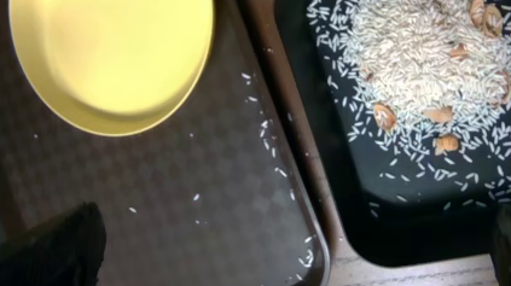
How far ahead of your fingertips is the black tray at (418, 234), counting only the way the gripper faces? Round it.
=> About 12 centimetres.
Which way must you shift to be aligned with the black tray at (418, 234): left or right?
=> For the black tray at (418, 234), it's right.
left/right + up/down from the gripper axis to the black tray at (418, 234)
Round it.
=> Move 8 centimetres right and 12 centimetres down.
